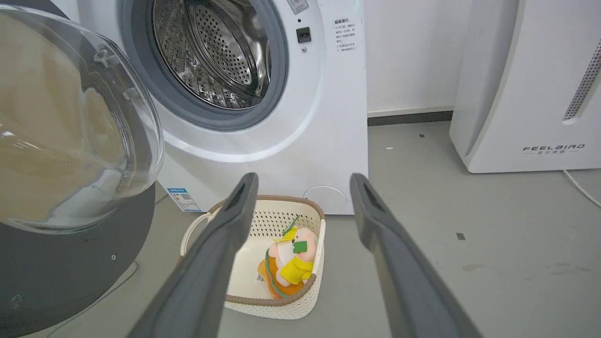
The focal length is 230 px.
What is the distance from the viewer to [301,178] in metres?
0.57

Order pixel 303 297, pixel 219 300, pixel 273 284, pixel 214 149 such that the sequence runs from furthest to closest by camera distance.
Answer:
1. pixel 214 149
2. pixel 273 284
3. pixel 303 297
4. pixel 219 300

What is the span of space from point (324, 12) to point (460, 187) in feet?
2.02

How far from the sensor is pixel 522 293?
1.415ft

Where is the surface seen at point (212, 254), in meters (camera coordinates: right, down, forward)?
(-0.026, 0.027, 0.070)

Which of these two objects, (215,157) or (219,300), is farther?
(215,157)

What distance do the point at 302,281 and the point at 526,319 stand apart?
42.5cm

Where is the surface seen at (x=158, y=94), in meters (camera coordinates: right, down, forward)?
(-0.316, -0.162, 0.513)

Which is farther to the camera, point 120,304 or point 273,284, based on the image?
point 120,304

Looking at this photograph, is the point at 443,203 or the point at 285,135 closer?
the point at 285,135

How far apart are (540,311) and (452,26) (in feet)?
2.58

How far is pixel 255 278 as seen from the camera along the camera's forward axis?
1.859 feet

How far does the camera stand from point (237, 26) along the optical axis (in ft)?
2.38

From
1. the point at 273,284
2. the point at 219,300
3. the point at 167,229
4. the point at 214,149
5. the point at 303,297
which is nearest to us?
the point at 219,300

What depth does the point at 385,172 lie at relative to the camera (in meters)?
0.78

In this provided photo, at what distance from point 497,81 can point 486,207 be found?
0.32m

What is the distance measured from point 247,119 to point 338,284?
42.8 centimetres

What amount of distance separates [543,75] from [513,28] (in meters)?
0.12

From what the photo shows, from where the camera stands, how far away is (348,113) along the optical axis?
0.44m

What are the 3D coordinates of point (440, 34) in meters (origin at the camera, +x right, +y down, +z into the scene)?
(0.460, -0.430, 0.733)

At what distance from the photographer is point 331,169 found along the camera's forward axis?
0.54 metres

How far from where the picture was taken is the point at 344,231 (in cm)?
62.8

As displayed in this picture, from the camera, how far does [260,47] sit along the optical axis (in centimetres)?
76.3
